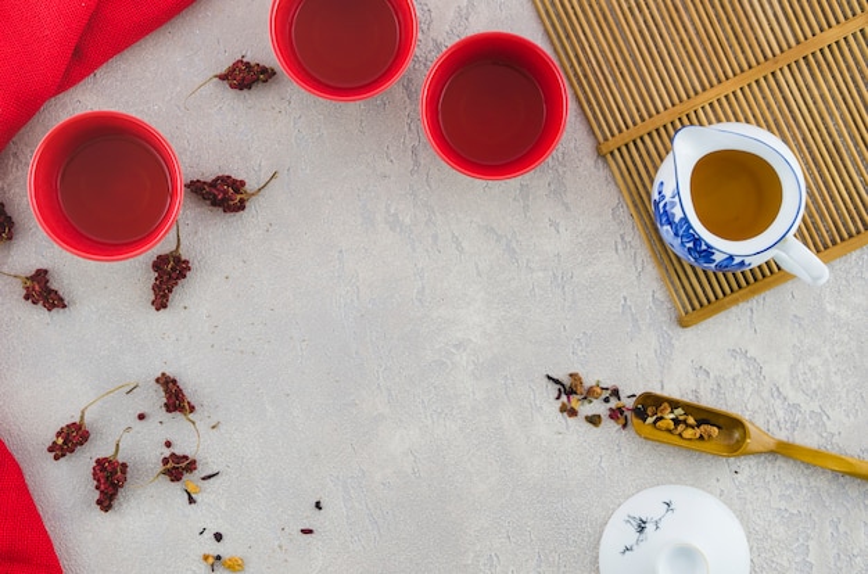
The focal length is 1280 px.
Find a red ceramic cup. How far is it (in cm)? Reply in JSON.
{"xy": [106, 186], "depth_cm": 66.2}
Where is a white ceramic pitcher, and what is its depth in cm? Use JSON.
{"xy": [714, 244], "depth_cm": 63.7}
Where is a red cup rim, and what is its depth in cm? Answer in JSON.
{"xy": [86, 241], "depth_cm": 65.6}
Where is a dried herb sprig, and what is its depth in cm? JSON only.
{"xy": [226, 192], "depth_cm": 68.8}
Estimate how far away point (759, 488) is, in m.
0.708
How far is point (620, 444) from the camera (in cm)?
71.0
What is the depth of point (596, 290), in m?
0.708
